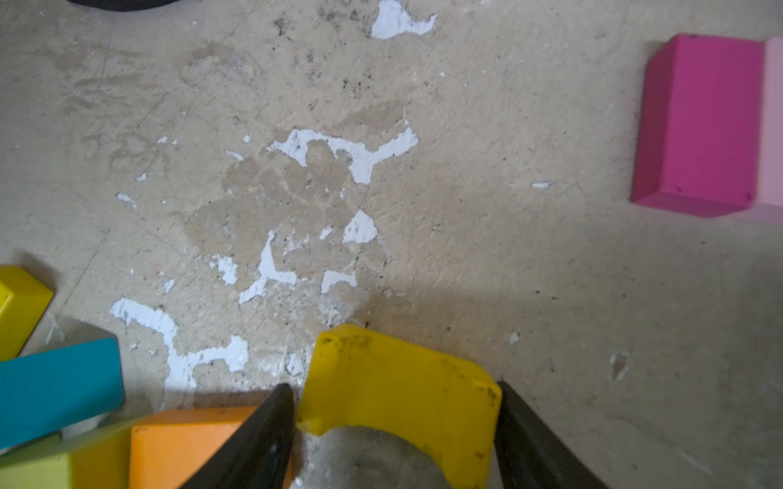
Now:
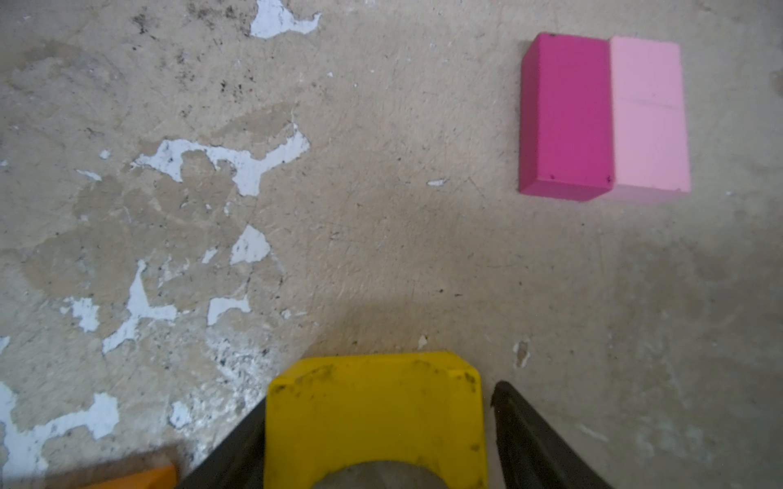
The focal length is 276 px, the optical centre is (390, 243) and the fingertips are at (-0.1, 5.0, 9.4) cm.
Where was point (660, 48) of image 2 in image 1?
out of view
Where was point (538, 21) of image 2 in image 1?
[672, 19]
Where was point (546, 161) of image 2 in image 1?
[673, 172]
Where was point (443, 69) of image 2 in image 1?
[556, 70]
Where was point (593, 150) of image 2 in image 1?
[731, 163]
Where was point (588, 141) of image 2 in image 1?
[726, 153]
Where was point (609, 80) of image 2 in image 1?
[761, 87]
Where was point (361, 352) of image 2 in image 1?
[454, 338]
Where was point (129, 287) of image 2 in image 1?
[260, 252]
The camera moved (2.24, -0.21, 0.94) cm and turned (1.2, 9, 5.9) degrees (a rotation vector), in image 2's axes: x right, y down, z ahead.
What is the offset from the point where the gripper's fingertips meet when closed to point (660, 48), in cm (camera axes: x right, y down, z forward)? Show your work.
Same point in image 1: out of view, so can't triangulate
Depth ≈ 11.0 cm
Right of the camera ≈ 10.8 cm
Down from the camera ≈ -7.3 cm
From the fingertips = (right, down, depth) - fingertips = (10.8, -7.3, 11.0) - (-0.1, 5.0, 9.4) = (10.9, -12.3, 1.6) cm
Between the fingers? no
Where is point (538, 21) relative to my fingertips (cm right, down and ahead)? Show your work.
Same point in image 1: (672, 19)
Lens distortion: small
Corrected for the turn = (672, 19) rotated by (-1.2, -9, -5.9) degrees = (572, 33)
Parallax in x = 572 - 538 = 34 px
Pixels from centre = 572 - 390 = 182 px
Depth = (focal length × move right - pixels from centre × move ahead) / parallax = (276 × 2.24 - 182 × 0.94) / 34 = (618.24 - 171.08) / 34 = 447.16 / 34 = 13.2 cm
Right of the camera ≈ 7.2 cm
Down from the camera ≈ -10.0 cm
From the fingertips = (right, down, depth) - fingertips = (7.2, -10.0, 13.2) - (-0.1, 5.0, 9.4) = (7.3, -15.0, 3.8) cm
Between the fingers? no
